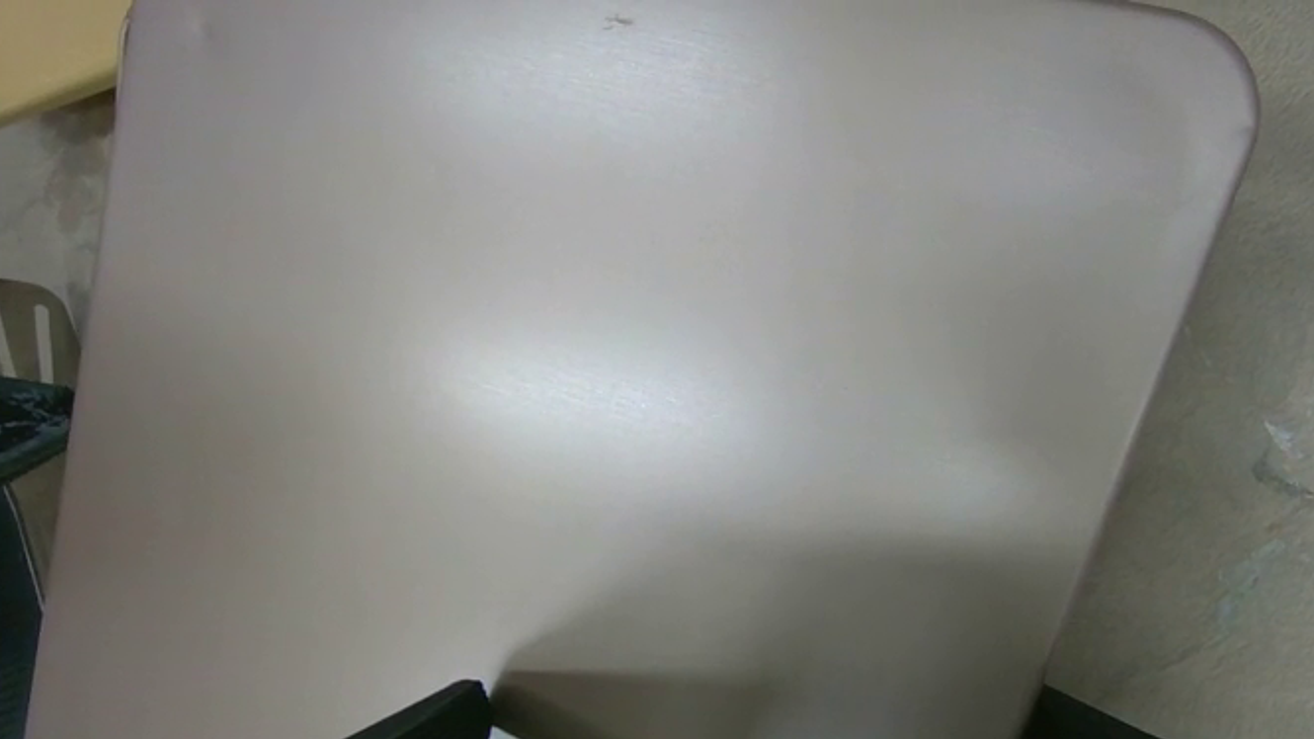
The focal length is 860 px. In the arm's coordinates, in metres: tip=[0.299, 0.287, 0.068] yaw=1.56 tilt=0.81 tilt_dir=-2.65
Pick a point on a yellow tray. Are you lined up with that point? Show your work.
Yellow tray: at (14, 58)
Spot straight below the gripper: (746, 696)
Gap right in the picture ~ -0.288 m
Gap up in the picture ~ 0.173 m
Picture right, in the arm's axes = (cos(yaw), sin(yaw)) = (cos(1.56), sin(1.56)) = (0.011, 1.000)
Picture up, in the arm's axes = (-sin(yaw), cos(yaw)) = (-1.000, 0.011)
Move = gap right * picture right + gap up * picture up = -0.288 * (0.011, 1.000) + 0.173 * (-1.000, 0.011) = (-0.176, -0.286) m
Target = tip + move = (0.299, 0.287) + (-0.176, -0.286) = (0.123, 0.001) m
Distance to move = sqrt((-0.176)**2 + (-0.286)**2) = 0.336 m
Lined up (within 0.02 m)? 0.336 >= 0.02, so no
